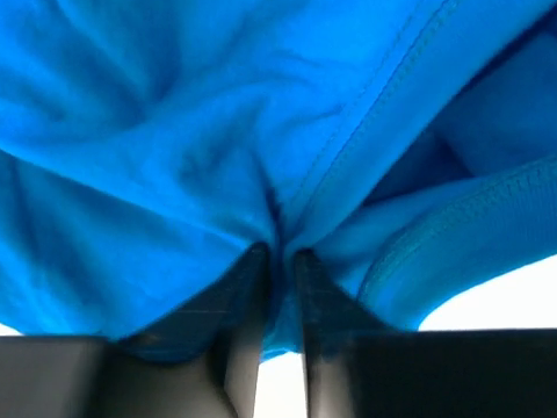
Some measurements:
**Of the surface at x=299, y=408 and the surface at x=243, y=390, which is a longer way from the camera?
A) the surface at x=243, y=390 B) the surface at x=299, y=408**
B

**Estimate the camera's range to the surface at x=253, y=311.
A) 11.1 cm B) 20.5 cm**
A

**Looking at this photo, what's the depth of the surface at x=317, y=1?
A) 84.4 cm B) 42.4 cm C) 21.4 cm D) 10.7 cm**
D

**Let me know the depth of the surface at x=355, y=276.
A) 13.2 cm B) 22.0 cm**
A

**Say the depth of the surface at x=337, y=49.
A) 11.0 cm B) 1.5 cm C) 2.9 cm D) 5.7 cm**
A

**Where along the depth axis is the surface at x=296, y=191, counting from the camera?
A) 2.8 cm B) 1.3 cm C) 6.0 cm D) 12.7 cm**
D

